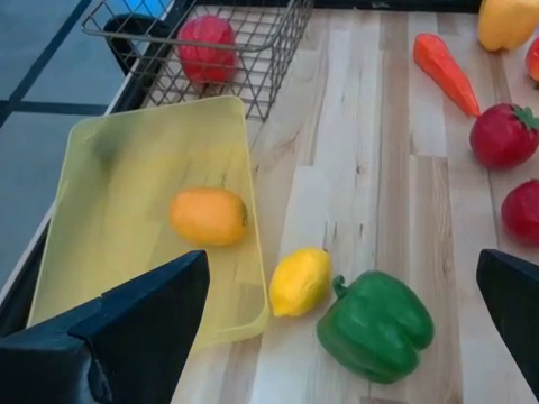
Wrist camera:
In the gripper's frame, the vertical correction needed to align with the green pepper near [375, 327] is 12 cm down.
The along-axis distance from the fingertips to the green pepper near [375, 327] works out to 12 cm.
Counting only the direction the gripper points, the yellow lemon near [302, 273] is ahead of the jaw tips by 18 cm.
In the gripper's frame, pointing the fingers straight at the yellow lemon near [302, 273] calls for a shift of 2 cm left and 11 cm down.
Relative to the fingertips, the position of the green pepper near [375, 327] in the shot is lower.
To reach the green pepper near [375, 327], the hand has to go right.
